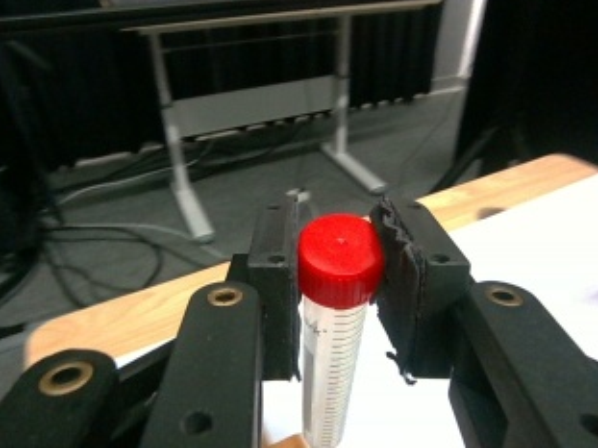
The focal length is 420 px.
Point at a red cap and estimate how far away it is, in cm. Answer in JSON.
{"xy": [341, 260], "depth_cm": 8.1}
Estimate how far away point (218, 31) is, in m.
1.78
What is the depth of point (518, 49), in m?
1.31
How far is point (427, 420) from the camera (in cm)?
30.4
